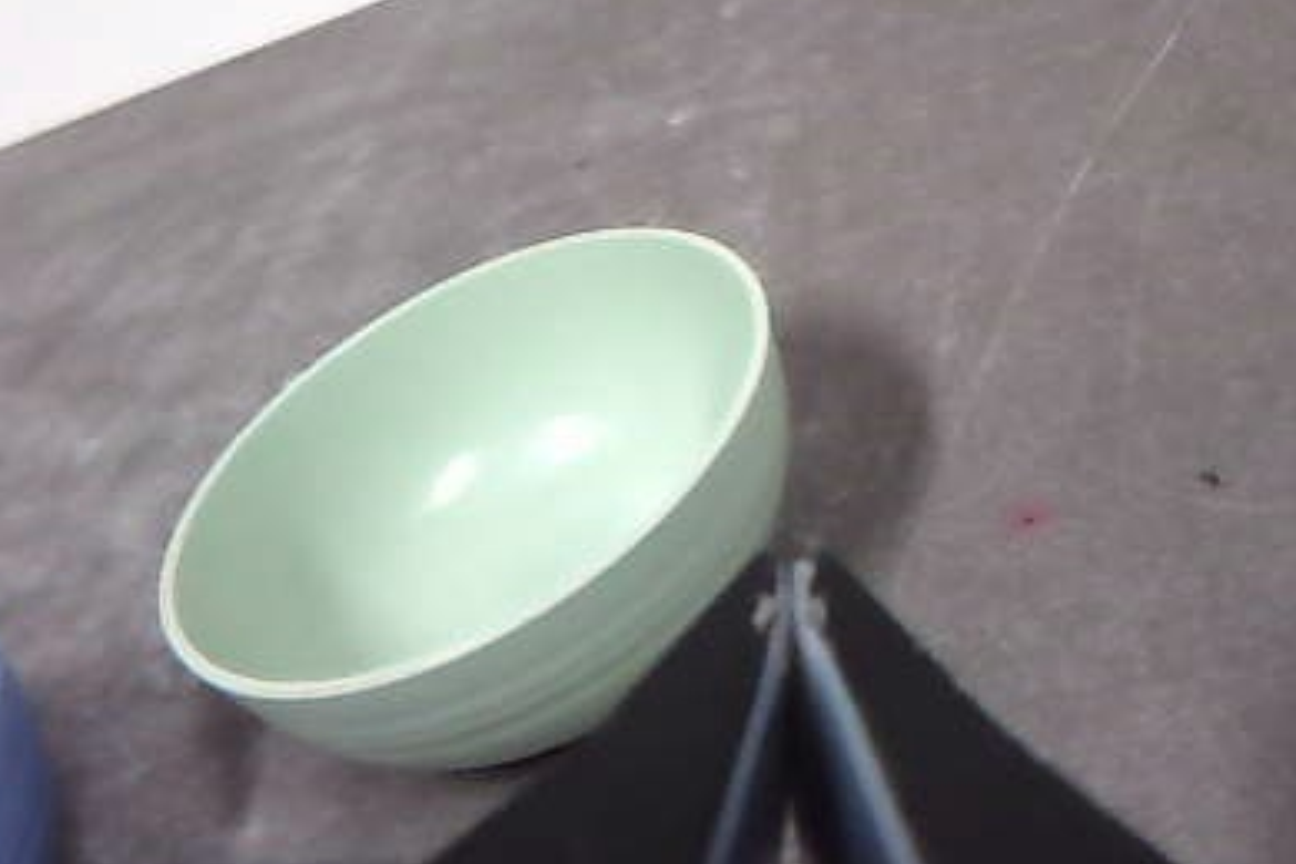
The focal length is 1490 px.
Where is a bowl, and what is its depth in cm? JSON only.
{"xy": [476, 520], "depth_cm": 36.7}
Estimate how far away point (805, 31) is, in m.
0.551
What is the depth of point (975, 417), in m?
0.340
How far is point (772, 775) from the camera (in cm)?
11.3
